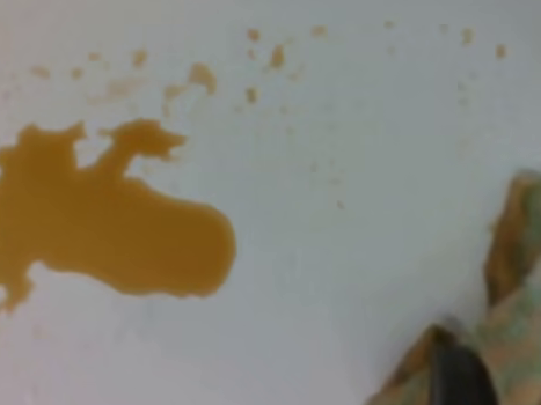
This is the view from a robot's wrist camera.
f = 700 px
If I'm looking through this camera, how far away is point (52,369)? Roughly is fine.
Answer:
about 28 centimeters
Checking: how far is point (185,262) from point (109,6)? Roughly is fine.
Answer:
about 11 centimeters
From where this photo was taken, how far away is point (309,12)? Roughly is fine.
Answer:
about 28 centimeters
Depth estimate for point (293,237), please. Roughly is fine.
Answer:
about 26 centimeters
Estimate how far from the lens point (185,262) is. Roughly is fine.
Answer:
about 27 centimeters
